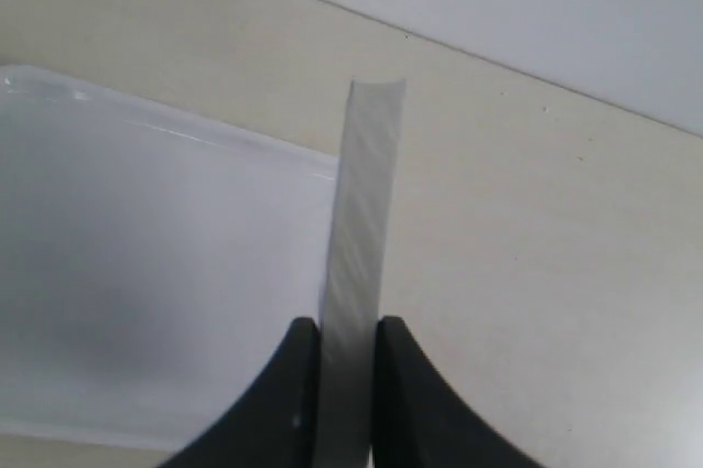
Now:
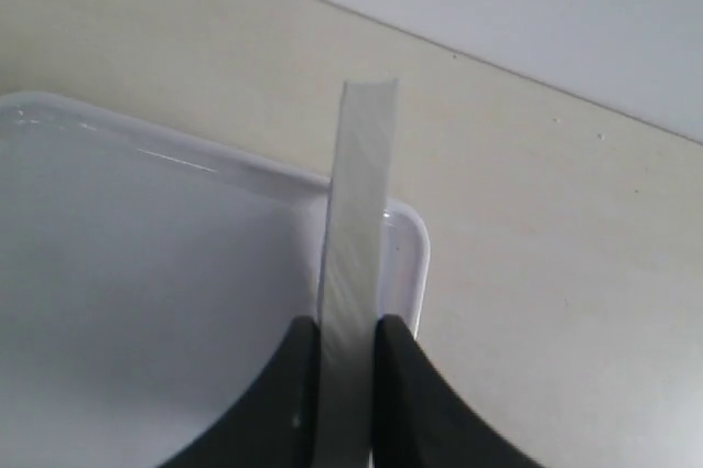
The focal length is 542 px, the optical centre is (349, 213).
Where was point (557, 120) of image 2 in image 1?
[503, 94]
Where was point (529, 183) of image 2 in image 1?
[479, 150]
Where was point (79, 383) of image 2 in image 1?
[69, 320]
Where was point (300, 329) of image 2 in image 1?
on the gripper
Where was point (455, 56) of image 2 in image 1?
[408, 37]
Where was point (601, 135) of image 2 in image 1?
[545, 108]
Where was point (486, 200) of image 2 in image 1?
[439, 166]
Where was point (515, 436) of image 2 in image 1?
[469, 376]
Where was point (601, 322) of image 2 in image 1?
[548, 275]
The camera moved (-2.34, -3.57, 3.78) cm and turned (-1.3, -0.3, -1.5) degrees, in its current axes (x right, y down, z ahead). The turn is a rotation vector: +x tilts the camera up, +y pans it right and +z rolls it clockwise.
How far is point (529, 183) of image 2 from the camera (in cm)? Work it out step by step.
Match in image 1: (479, 150)
Lens distortion: small
With the camera's turn undone = (479, 150) rotated by (1.3, 0.3, 1.5) degrees = (484, 141)
Parallax in x = 484 − 529 = -45 px
Pixels from centre = 484 − 349 = 135 px
Depth = (focal length × move right − pixels from centre × move ahead) ÷ parallax = (542 × (-2.34) − 135 × 3.78) ÷ (-45) = (-1268.28 − 510.3) ÷ (-45) = -1778.58 ÷ (-45) = 39.5 cm
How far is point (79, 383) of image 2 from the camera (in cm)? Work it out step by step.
Match in image 1: (69, 320)
Lens distortion: small
With the camera's turn undone = (69, 320) rotated by (1.3, 0.3, 1.5) degrees = (71, 300)
Parallax in y = 300 − 383 = -83 px
Pixels from centre = 300 − 213 = 87 px
Depth = (focal length × move down − pixels from centre × move ahead) ÷ parallax = (542 × (-3.57) − 87 × 3.78) ÷ (-83) = (-1934.94 − 328.86) ÷ (-83) = -2263.8 ÷ (-83) = 27.3 cm
